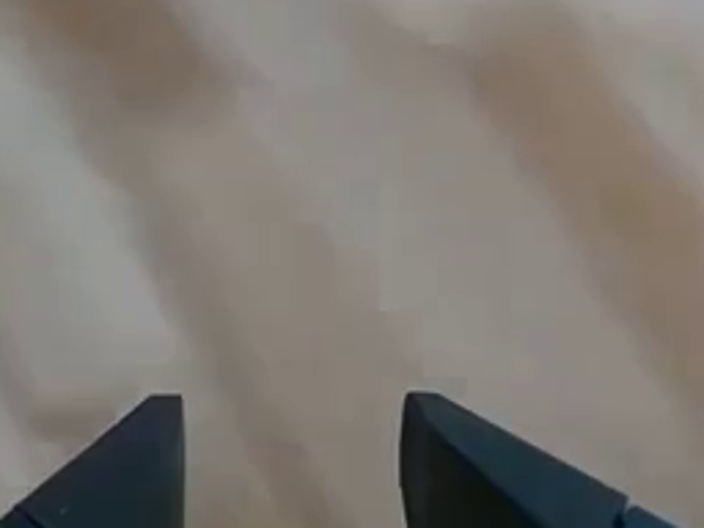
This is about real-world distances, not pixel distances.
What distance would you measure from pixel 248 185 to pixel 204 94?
2.6 centimetres

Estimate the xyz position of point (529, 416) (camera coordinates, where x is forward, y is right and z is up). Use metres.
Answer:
(0.205, 0.038, -0.034)

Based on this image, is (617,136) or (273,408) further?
(617,136)

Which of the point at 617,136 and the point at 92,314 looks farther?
the point at 617,136

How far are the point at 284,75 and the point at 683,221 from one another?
100 millimetres

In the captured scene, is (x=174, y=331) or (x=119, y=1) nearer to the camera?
(x=174, y=331)

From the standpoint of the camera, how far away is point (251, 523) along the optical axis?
0.636 ft

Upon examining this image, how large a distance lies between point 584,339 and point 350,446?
0.058 m

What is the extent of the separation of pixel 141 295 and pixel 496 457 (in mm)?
132

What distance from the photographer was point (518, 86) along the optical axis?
8.88 inches

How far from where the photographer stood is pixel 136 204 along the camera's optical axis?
0.210 meters

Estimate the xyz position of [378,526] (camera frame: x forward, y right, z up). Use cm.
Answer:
(19.6, 0.5, -5.7)

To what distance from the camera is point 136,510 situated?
7.2cm

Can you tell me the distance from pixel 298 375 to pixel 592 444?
0.066 meters

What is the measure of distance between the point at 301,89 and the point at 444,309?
0.210 feet

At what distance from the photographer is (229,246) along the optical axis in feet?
0.687

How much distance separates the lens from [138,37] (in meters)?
0.221

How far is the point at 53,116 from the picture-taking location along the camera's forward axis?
21.4 cm

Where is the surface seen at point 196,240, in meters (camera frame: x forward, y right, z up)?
(0.209, -0.037, 0.005)

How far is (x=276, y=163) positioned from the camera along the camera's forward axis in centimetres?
21.6

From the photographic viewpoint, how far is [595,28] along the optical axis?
231mm
